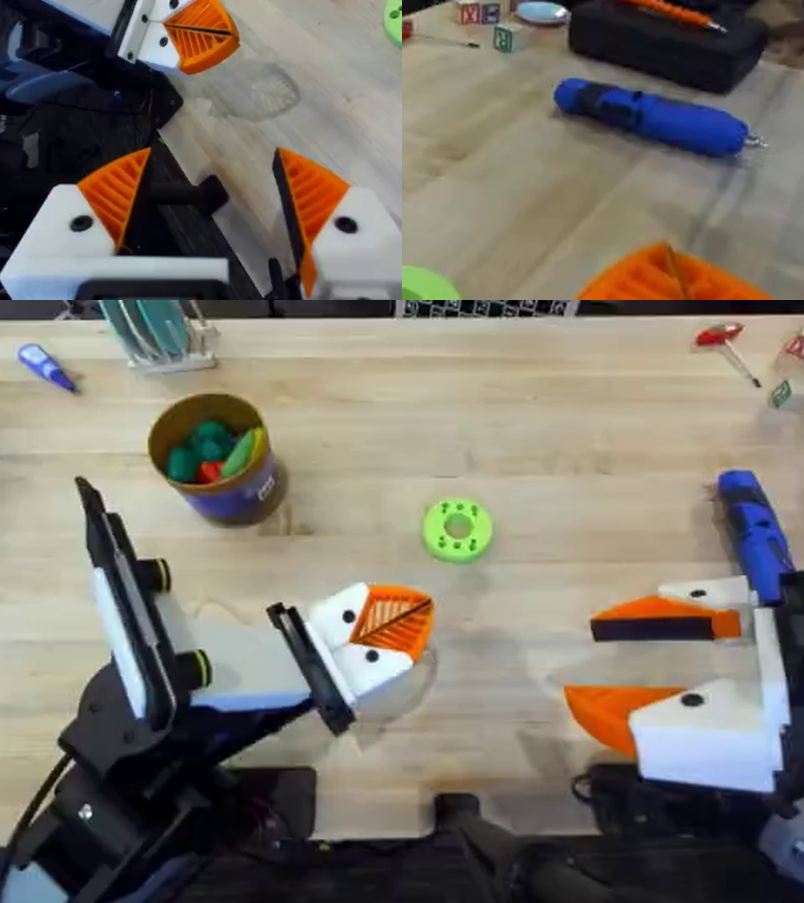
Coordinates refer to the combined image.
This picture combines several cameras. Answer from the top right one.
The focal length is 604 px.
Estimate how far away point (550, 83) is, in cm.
74.5
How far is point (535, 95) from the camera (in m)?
0.714
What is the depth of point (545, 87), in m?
0.740
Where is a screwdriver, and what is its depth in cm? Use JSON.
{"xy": [655, 114], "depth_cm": 61.9}
